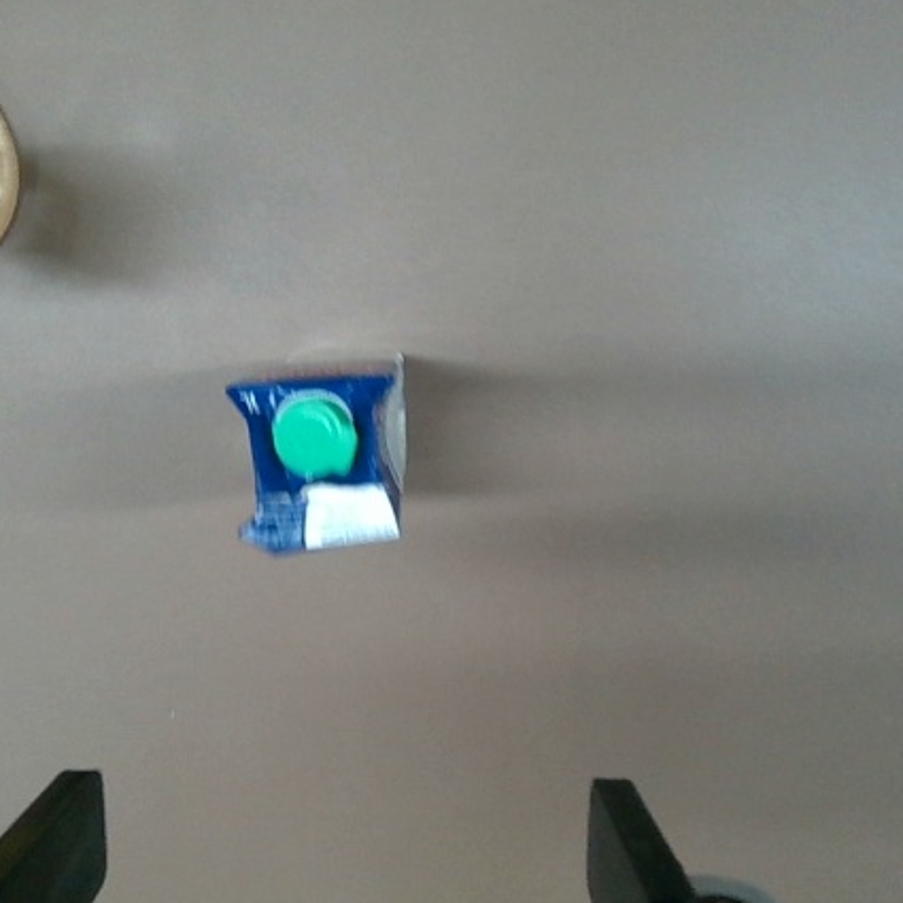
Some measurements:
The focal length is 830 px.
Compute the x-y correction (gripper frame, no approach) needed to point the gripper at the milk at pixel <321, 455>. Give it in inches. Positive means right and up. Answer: -0.9, 2.8
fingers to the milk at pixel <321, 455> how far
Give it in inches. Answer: 7.6
